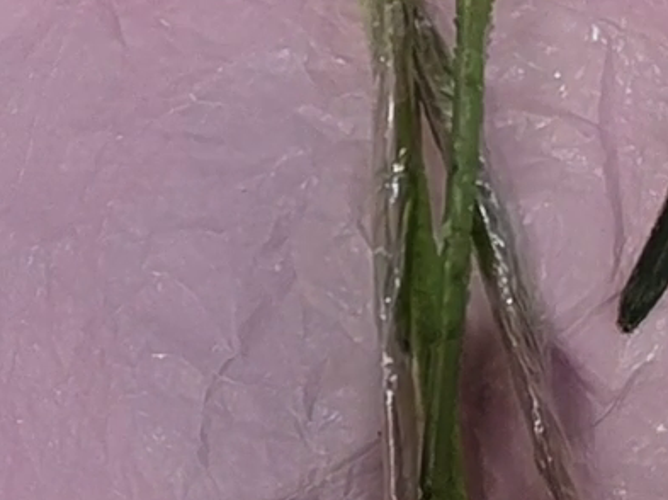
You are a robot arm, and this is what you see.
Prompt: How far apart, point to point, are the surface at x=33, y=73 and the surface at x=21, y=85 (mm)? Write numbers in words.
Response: five millimetres

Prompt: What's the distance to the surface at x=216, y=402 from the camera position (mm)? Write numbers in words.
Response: one hundred seven millimetres

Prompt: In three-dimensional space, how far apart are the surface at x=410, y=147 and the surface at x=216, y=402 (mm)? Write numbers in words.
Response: sixty millimetres

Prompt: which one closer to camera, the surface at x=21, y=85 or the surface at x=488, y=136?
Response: the surface at x=488, y=136

